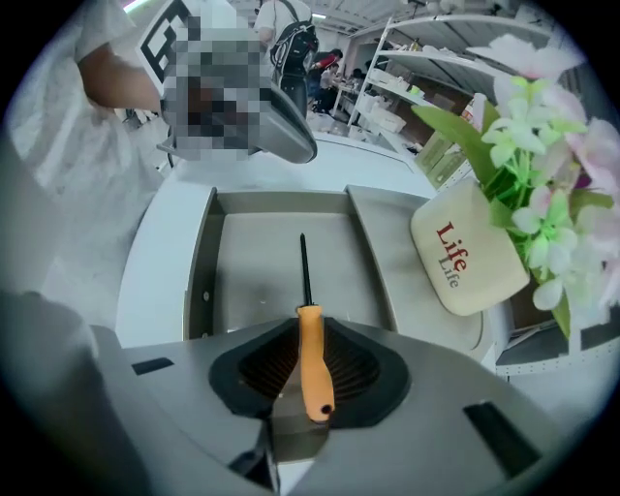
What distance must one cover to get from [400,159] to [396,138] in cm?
125.6

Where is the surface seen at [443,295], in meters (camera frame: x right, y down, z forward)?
(0.128, 0.048, 0.110)

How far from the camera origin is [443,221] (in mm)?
107

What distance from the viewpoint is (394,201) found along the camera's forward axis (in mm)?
165

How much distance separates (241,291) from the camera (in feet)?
0.434

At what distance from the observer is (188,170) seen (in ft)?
0.619

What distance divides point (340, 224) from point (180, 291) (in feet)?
0.651

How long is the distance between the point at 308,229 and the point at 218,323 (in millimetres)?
137

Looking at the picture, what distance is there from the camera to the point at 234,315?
122 mm

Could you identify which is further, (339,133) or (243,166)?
(339,133)

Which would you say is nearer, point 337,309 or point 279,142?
point 279,142

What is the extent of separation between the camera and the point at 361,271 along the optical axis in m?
0.162

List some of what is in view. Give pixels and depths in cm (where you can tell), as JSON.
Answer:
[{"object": "cream flower pot", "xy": [470, 257]}, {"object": "screwdriver", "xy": [312, 356], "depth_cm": 9.9}, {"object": "shallow grey container", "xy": [254, 274], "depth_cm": 14.1}]

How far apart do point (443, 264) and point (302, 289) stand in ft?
0.450

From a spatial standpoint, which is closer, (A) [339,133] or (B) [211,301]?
(B) [211,301]

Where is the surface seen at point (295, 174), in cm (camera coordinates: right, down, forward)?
(-2.3, -10.8, 20.9)

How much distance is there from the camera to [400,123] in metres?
1.114

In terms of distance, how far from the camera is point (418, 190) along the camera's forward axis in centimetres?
26.8
